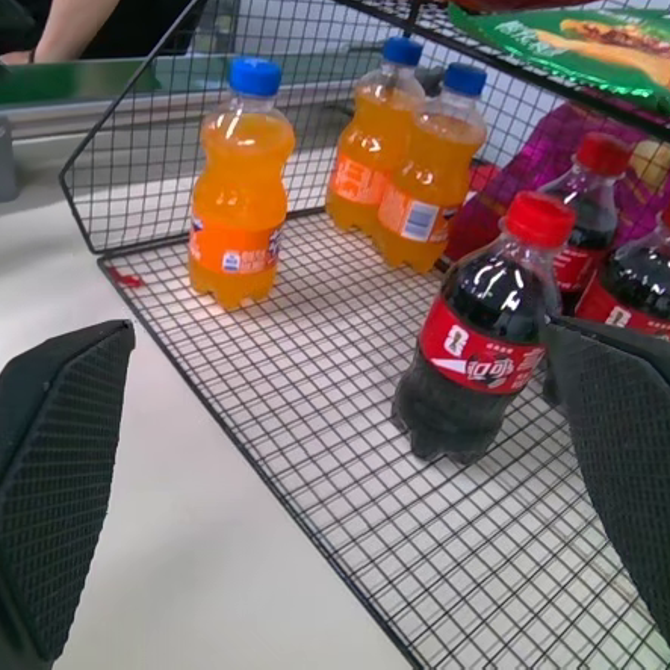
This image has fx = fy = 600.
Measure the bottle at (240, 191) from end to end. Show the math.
Actual span ≈ 16.0 cm
Edge pixels: (227, 309), (256, 60)
Span in the image = √((256 − 227)² + (309 − 60)²) = 251 px
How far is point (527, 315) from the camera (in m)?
0.277
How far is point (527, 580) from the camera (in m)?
0.291
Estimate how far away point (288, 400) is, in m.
0.357
